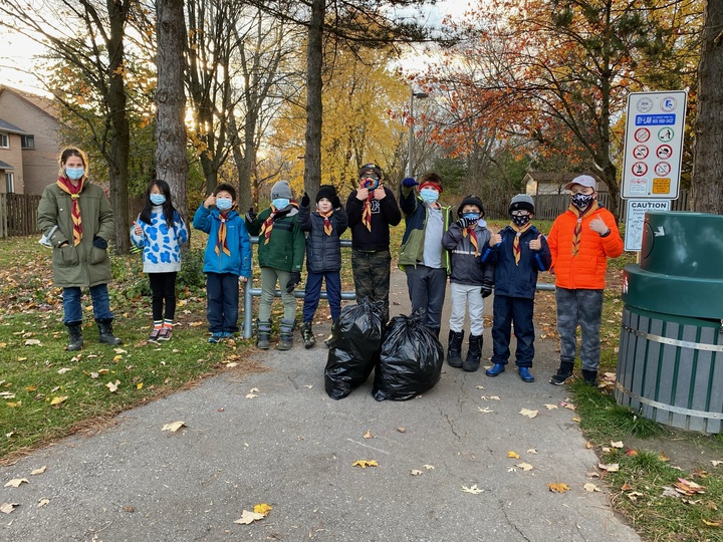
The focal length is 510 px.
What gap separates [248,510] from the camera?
2.65 m

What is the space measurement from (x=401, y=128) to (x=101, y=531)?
75.8 feet

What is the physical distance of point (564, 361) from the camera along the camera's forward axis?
15.2 feet

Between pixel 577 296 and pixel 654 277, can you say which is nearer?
pixel 654 277

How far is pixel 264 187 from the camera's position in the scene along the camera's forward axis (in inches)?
1848

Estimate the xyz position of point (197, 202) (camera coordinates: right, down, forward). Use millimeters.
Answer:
(-9256, -3878, 28500)

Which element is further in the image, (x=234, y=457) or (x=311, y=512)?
(x=234, y=457)

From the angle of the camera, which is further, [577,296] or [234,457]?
[577,296]

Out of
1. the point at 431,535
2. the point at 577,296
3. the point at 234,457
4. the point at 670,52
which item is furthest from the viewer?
the point at 670,52

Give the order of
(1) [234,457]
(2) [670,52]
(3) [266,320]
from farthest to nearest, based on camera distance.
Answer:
(2) [670,52] > (3) [266,320] > (1) [234,457]

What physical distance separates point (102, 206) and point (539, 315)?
6061 millimetres

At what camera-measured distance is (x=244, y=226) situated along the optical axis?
219 inches

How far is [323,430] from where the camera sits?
3.60m

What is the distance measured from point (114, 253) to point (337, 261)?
8731 millimetres

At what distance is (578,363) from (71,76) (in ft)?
50.1

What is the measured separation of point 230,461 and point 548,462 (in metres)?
2.01

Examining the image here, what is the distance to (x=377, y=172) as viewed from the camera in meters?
5.15

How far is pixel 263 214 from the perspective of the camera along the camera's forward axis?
5.53 metres

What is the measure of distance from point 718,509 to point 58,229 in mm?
5687

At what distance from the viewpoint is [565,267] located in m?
4.44

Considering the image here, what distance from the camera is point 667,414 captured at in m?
3.53

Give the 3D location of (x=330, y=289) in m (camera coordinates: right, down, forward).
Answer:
(-0.32, 0.20, 5.35)

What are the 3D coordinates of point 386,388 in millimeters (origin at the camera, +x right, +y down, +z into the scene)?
(200, 957, 4102)
